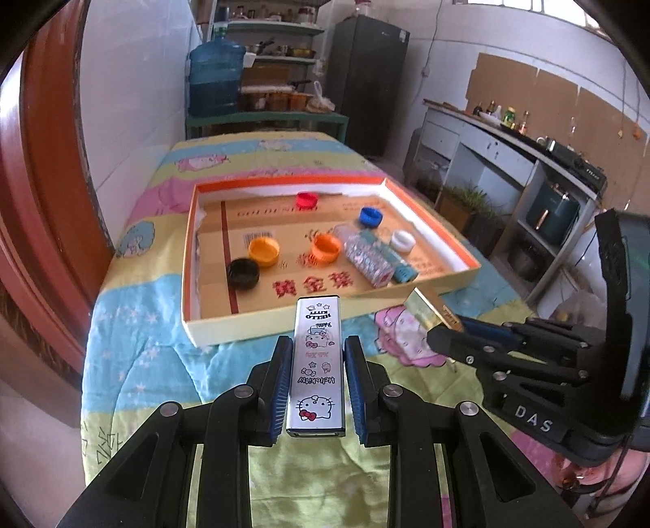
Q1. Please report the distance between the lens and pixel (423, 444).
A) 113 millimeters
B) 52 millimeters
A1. B) 52 millimeters

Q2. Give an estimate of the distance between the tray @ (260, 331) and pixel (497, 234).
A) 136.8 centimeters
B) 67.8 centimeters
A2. A) 136.8 centimeters

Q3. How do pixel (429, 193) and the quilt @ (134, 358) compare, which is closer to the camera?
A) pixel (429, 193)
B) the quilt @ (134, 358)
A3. B) the quilt @ (134, 358)

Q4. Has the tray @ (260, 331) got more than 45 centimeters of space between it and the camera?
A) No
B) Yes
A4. A) No

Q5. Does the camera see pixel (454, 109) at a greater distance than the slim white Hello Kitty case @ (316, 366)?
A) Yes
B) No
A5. A) Yes

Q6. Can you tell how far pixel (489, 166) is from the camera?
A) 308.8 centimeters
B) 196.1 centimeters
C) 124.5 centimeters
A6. C) 124.5 centimeters

